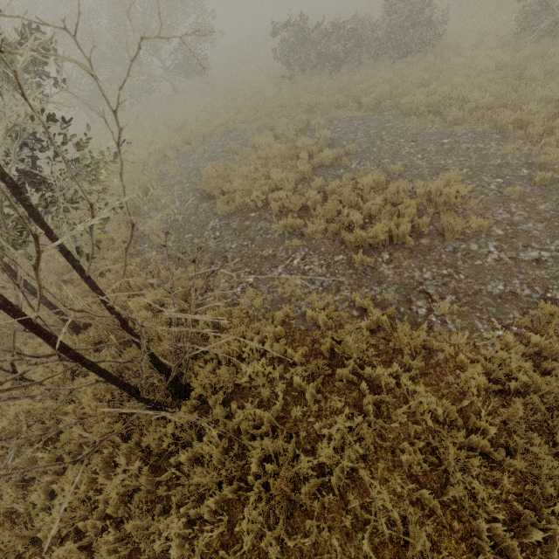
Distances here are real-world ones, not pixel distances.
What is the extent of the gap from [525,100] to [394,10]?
40.4ft

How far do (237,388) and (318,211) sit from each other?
5.17m

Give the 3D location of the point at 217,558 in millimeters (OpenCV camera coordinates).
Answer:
(-751, 3354, 3359)

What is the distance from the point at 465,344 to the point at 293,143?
1080 centimetres

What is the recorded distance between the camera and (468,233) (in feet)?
20.8

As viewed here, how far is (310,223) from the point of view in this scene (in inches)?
290

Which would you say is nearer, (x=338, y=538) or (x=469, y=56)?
(x=338, y=538)

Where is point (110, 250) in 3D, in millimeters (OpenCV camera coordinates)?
(-5726, -991, 9469)

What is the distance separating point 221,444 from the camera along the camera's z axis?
4.15 m

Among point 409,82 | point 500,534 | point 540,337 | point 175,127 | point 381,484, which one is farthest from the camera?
point 175,127

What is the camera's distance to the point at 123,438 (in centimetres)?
468

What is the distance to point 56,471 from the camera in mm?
4582

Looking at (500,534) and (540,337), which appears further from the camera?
(540,337)

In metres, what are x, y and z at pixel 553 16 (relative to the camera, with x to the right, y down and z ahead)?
(12.75, -12.26, 13.02)

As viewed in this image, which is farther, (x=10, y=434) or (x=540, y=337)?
(x=10, y=434)

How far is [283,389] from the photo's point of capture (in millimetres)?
4758

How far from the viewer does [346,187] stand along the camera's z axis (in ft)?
28.1

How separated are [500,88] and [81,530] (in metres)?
17.8

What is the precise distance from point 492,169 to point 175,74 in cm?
2537

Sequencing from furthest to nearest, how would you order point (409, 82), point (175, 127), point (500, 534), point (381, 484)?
point (175, 127) → point (409, 82) → point (381, 484) → point (500, 534)

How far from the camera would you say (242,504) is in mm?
3803

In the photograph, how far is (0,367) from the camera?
2.79 metres

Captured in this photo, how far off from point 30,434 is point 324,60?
24489mm
